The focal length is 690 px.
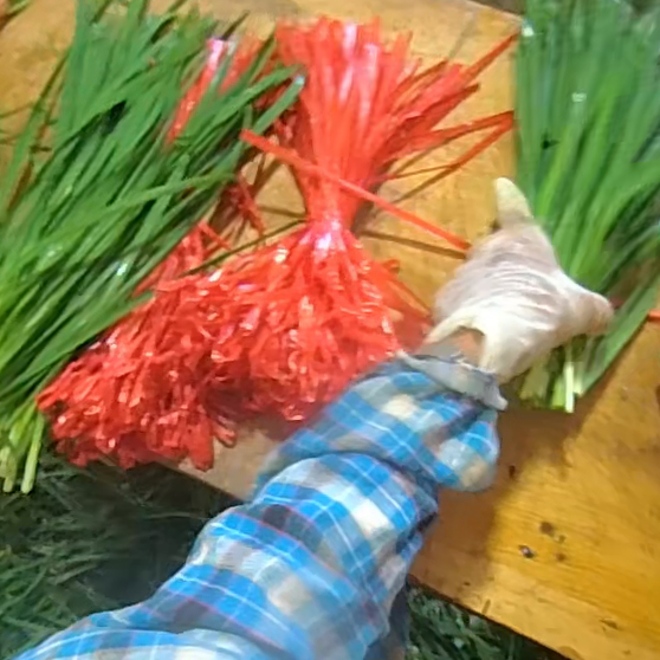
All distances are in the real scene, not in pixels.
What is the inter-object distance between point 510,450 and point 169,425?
226 mm

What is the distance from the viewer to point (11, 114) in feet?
1.92

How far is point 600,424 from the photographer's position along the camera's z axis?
468 mm

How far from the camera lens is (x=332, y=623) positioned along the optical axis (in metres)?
0.27

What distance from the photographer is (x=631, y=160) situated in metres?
0.45

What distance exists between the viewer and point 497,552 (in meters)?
0.43

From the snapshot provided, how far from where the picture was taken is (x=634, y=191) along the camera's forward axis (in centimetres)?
45.0

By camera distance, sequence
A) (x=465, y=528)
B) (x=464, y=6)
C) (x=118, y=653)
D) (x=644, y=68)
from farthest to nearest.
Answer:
(x=464, y=6)
(x=644, y=68)
(x=465, y=528)
(x=118, y=653)

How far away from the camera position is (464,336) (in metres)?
0.37

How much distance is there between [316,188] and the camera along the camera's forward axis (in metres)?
0.51

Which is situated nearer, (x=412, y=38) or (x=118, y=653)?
(x=118, y=653)

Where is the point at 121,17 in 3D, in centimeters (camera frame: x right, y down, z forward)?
(-17.1, -24.9, 61.3)

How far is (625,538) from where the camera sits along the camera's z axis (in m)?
0.43

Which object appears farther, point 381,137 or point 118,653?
point 381,137

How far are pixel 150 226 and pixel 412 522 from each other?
28.2 centimetres

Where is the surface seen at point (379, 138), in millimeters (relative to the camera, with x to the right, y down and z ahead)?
(35, -133, 532)

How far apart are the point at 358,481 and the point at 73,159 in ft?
1.15

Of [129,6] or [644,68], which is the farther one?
[129,6]

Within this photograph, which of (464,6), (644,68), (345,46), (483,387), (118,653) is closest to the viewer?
(118,653)

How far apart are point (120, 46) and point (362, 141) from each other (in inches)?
8.56

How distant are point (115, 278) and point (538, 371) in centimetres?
27.8

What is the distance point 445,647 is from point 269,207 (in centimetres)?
50.6

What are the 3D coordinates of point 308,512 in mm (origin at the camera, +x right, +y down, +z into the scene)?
(-9, 80, 290)
